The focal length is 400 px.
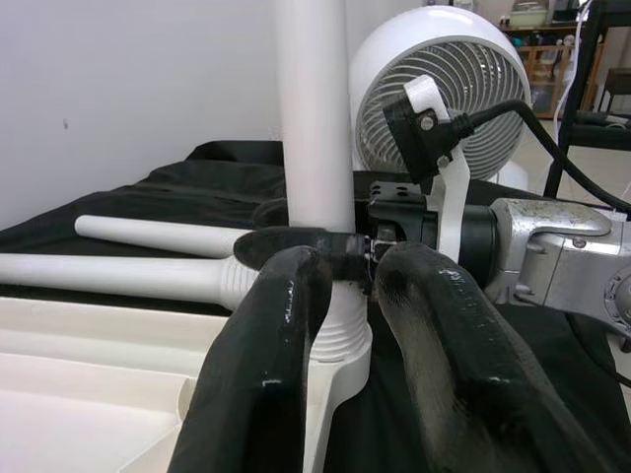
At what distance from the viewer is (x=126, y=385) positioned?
237 mm

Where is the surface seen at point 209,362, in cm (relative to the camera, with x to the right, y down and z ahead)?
(-1.7, 2.0, 6.4)

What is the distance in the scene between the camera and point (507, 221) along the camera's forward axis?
205 mm

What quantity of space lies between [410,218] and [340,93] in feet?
0.236

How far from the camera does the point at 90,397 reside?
0.241 metres

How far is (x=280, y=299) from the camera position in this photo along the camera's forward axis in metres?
0.070

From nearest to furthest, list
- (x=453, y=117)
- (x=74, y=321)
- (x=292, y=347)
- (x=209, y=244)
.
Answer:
(x=292, y=347)
(x=453, y=117)
(x=74, y=321)
(x=209, y=244)

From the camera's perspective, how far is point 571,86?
76.7 cm

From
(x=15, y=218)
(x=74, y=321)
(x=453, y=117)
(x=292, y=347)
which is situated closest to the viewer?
(x=292, y=347)

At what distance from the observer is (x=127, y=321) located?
9.97 inches

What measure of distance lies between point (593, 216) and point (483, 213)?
0.052m

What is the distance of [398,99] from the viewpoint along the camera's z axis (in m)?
0.184

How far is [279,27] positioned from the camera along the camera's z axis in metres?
0.185

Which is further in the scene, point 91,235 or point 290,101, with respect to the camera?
point 91,235

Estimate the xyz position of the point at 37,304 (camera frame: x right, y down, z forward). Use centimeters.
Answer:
(-17.9, 4.2, 25.3)

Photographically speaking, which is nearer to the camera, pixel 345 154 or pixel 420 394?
pixel 420 394

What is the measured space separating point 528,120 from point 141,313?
257 mm

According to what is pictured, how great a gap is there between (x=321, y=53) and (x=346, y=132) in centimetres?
3.8

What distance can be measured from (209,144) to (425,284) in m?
0.682

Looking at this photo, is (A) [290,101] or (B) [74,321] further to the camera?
(B) [74,321]

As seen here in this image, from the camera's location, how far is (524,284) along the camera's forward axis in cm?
21.1

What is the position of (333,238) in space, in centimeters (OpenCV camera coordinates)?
(0.7, 0.1, 19.4)

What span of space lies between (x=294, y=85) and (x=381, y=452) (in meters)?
0.204
